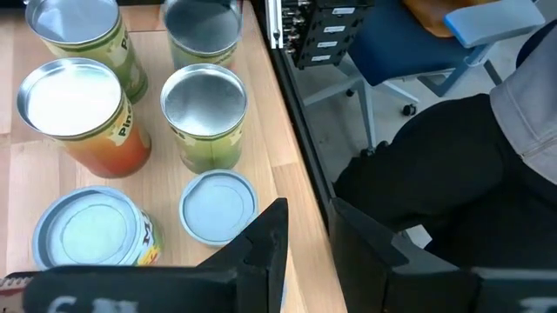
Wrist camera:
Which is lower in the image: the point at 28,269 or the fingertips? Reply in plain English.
In the image, the point at 28,269 appears lower than the fingertips.
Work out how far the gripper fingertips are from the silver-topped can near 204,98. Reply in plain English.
Measured at the fingertips, my distance to the silver-topped can near 204,98 is 15.0 centimeters.
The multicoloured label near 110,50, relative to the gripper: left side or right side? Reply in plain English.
Relative to the end effector, the multicoloured label near 110,50 falls on the left.
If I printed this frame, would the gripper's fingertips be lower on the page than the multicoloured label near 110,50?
Yes.
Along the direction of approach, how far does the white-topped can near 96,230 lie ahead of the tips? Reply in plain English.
The approach-axis offset between the TCP and the white-topped can near 96,230 is 6.9 centimeters.
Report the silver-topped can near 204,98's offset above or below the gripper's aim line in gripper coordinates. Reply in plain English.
For the arm to point straight at the silver-topped can near 204,98, its up/down shift in the gripper frame is 2.5 centimeters up.
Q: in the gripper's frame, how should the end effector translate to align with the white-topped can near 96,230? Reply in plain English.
The planar move that aligns the end effector with the white-topped can near 96,230 is 13.9 centimeters to the left and 5.7 centimeters down.
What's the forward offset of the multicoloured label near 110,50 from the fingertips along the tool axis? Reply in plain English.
The fingertips would draw even with the multicoloured label near 110,50 after a forward move of 16.1 centimeters.
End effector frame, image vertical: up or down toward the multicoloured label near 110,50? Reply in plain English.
Per the wrist feed, pointing the jaws at the multicoloured label near 110,50 needs a move up.
